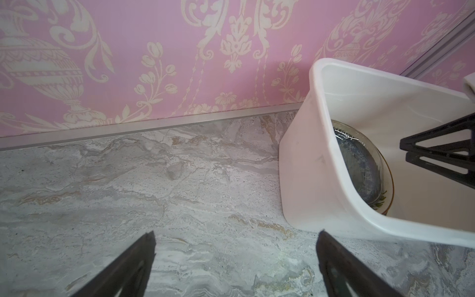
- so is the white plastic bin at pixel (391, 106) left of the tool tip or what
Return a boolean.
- False
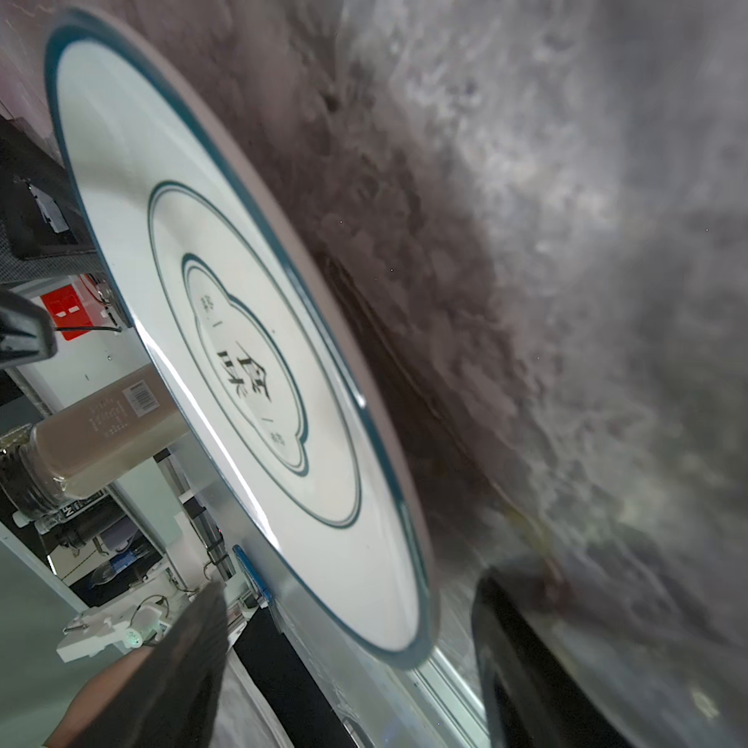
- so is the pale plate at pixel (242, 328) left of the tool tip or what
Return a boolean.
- True
